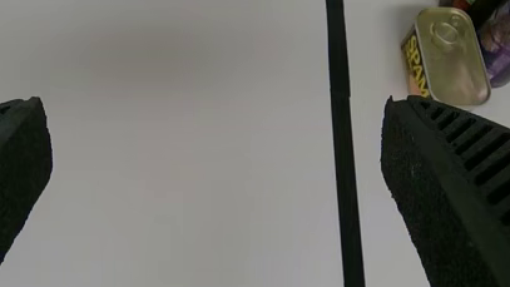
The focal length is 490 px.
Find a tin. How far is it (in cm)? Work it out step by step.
Position in the image: (449, 58)
Endpoints: (405, 64), (481, 52)
Span in pixels = sqrt((481 - 405)^2 + (64 - 52)^2) = 77 px
Real span ≈ 6.7 cm
Distance = focal length * real span / span in pixels = 490 * 6.7 / 77 = 42.6 cm
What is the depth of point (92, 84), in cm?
46.4
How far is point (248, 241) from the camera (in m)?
0.411
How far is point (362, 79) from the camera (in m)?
0.479
